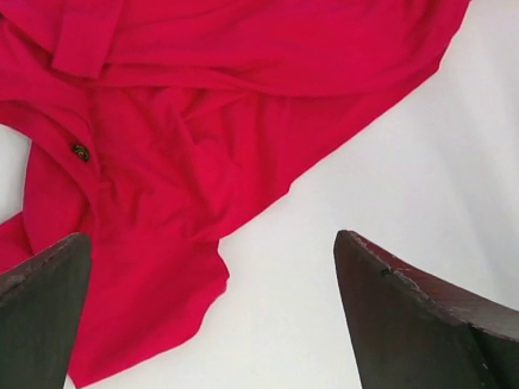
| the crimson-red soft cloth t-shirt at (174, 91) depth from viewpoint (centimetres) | 43.7 |
